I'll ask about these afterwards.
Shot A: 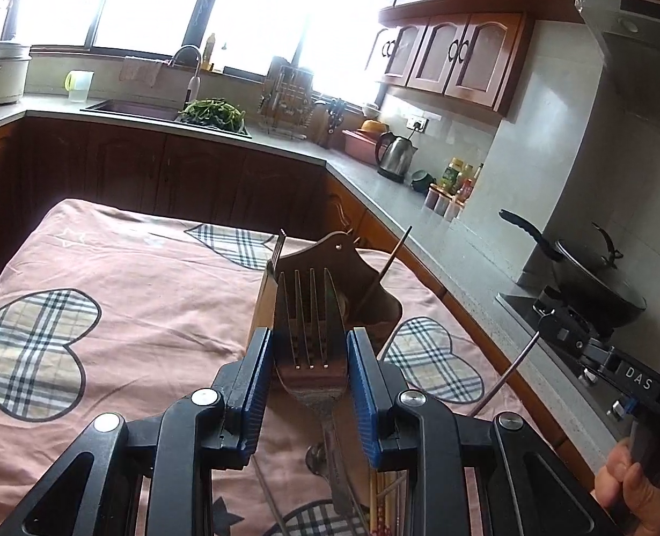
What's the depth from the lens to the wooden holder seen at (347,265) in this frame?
14.7 inches.
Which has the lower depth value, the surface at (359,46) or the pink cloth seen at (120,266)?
The pink cloth seen at (120,266).
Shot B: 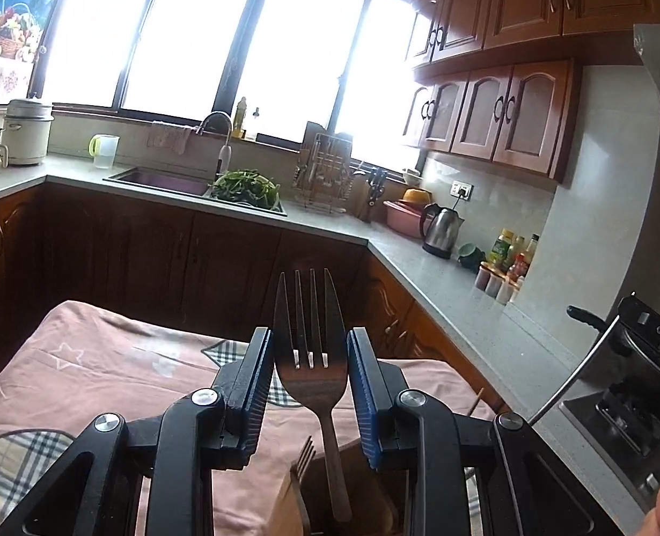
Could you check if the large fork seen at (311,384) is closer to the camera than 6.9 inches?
Yep.
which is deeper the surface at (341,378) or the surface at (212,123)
The surface at (212,123).
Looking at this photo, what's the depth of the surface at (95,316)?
18.2 inches.
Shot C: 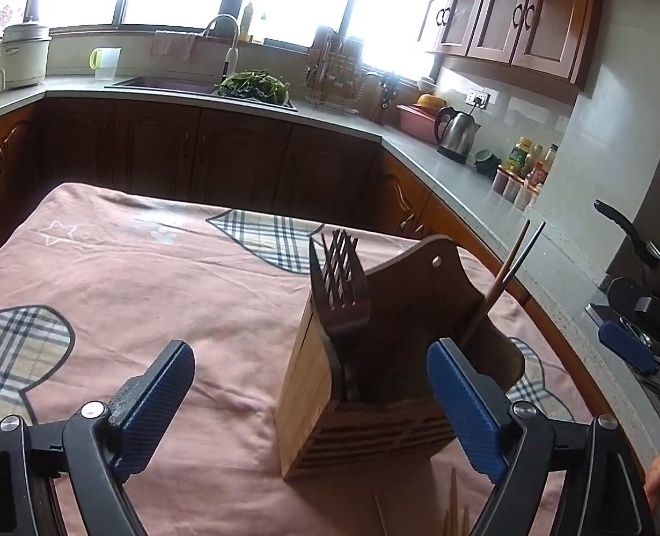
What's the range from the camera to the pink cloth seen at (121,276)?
12.5 inches.
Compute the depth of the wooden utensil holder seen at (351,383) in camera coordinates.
6.6 inches.
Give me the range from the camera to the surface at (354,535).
7.3 inches.
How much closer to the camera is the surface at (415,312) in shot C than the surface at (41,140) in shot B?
30.5 inches.
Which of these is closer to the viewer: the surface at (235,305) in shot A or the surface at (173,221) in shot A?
The surface at (235,305) in shot A.
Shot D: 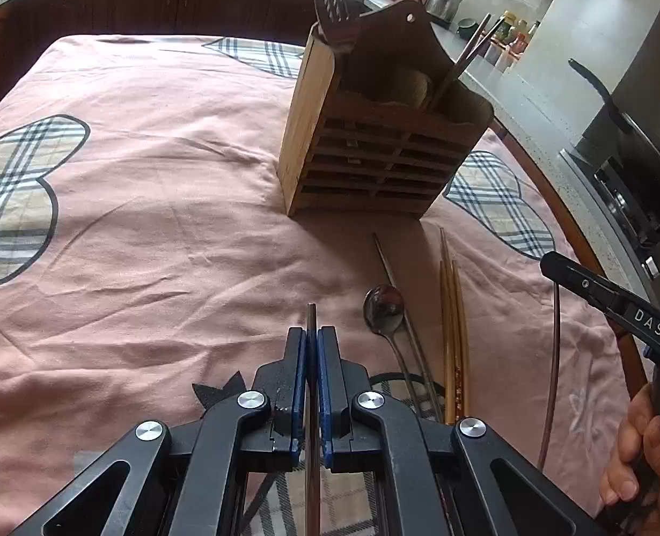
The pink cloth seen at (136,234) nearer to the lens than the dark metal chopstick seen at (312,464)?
Nope.
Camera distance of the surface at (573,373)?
10.4 inches.
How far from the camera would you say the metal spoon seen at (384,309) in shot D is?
8.9 inches.
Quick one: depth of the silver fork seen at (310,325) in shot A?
4.8 inches.
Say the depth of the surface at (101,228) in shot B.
42.9 inches.
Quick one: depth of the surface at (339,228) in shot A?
50.0 inches.
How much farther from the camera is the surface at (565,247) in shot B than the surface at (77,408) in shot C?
23.8 inches.
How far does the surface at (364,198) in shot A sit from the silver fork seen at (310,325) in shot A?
40.5 inches.
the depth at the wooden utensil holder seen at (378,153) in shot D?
9.2 inches.
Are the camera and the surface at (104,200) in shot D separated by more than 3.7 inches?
Yep.
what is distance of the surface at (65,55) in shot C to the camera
42.7 inches.
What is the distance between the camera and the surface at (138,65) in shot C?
49.2 inches.
